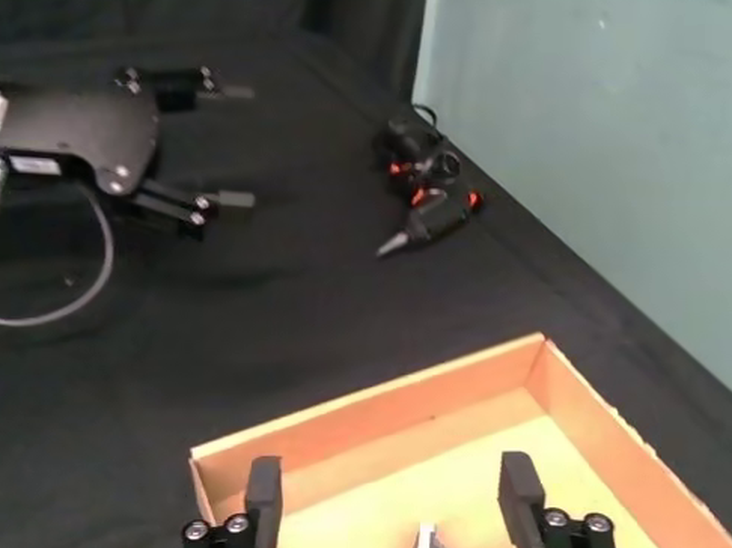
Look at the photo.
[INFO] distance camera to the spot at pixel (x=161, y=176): 478 millimeters
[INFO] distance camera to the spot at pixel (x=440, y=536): 283 millimeters
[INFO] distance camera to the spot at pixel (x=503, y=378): 344 millimeters
